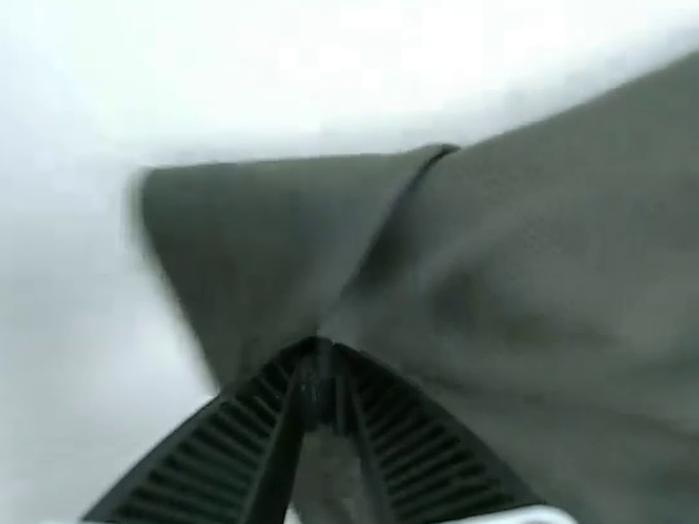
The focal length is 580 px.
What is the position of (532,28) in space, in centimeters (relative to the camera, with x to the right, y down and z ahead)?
(3.5, -4.5, 11.2)

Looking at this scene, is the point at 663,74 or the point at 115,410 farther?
the point at 115,410

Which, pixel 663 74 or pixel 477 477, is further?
pixel 663 74

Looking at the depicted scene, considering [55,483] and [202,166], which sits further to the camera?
[55,483]

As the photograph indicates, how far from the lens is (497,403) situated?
13.8cm

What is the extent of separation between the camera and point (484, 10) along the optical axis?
0.110 metres

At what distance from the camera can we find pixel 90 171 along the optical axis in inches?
4.88

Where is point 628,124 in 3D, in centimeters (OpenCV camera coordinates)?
(5.5, -2.7, 11.4)

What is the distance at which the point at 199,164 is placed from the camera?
4.85 inches

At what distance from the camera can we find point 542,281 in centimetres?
12.1

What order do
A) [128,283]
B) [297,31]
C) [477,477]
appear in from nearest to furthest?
1. [477,477]
2. [297,31]
3. [128,283]

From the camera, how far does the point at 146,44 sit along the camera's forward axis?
112 millimetres

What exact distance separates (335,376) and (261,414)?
0.065ft

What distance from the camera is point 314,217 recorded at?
11.6cm

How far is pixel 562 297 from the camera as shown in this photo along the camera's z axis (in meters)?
0.122

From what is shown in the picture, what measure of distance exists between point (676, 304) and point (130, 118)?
12.1 cm

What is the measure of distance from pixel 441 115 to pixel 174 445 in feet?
0.263

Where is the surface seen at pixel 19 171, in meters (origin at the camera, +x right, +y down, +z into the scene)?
(-0.069, -0.019, 0.124)

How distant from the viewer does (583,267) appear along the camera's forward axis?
12.1cm

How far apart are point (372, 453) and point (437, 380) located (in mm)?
46

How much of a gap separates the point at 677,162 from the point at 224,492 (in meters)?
0.104

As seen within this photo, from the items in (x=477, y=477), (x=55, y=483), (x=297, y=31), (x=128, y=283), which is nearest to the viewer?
(x=477, y=477)

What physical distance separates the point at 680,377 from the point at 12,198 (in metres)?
0.154
